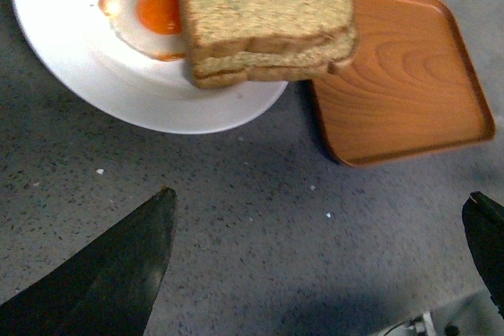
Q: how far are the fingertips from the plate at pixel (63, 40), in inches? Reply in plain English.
The Euclidean distance from the gripper fingertips to the plate at pixel (63, 40) is 8.5 inches.
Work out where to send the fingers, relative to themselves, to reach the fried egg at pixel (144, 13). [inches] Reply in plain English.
Along the gripper's own axes, the fried egg at pixel (144, 13) is offset from the fingertips by 4.4 inches left, 0.4 inches up and 7.5 inches forward.
